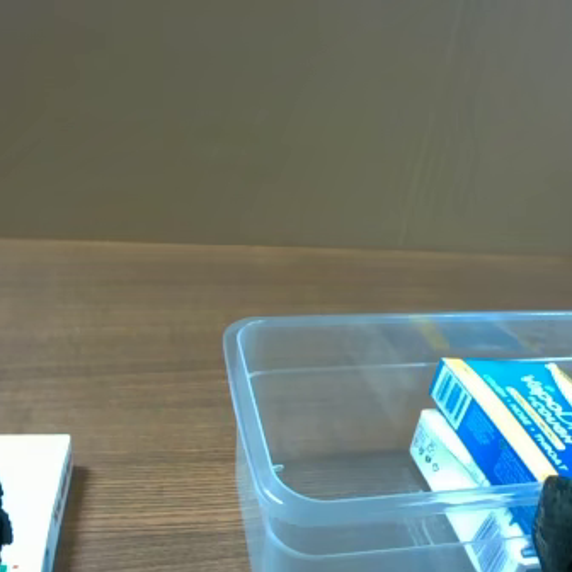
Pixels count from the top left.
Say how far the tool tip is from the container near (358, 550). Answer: Approximately 135 mm.
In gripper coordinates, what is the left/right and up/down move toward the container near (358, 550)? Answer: Right by 33 mm, down by 105 mm.
